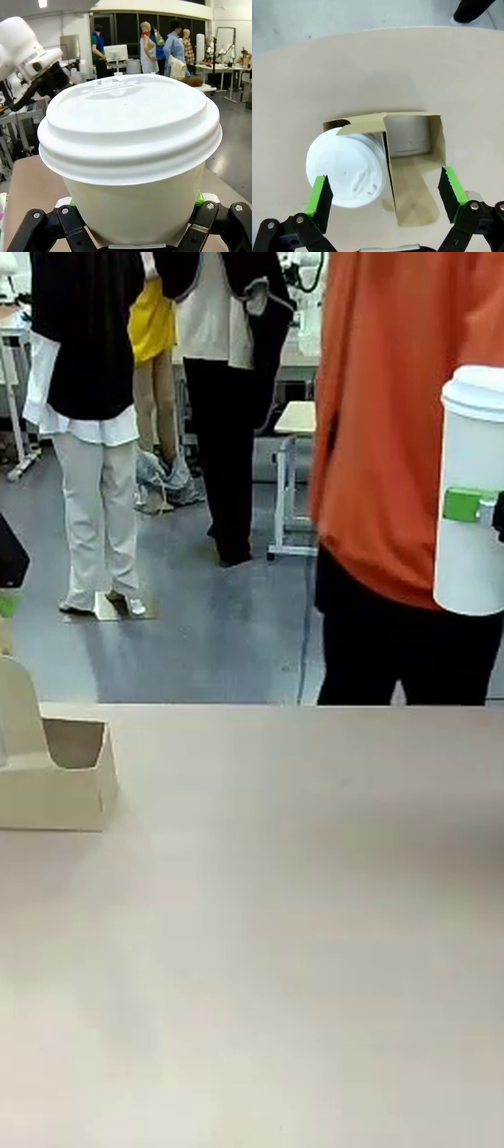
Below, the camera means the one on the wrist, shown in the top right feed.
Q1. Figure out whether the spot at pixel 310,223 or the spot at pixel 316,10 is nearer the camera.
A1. spot at pixel 310,223

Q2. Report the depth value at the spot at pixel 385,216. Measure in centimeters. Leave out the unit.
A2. 37.6

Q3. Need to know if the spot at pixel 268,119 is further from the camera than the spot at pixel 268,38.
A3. nope

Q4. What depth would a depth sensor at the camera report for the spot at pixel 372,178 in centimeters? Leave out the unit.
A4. 22.6

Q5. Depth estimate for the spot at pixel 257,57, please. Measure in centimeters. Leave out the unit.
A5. 35.5

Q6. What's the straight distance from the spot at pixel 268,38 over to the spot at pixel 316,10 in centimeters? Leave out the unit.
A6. 44.9

